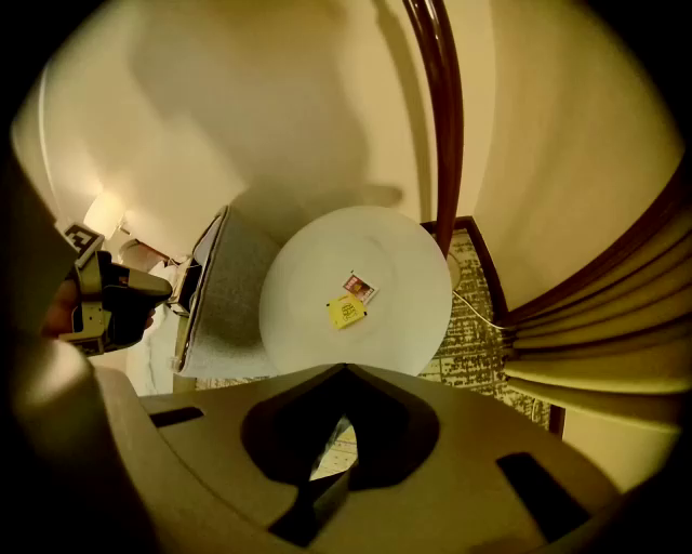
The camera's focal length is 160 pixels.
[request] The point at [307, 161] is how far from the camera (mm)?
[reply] 568 millimeters
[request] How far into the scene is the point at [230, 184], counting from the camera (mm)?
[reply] 626 millimeters
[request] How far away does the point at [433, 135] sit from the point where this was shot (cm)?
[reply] 44.3 centimeters
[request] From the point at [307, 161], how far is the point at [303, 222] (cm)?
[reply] 37.0 centimeters
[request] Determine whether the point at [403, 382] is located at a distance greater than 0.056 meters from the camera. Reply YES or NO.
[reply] YES
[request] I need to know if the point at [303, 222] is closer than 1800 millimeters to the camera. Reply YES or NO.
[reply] YES
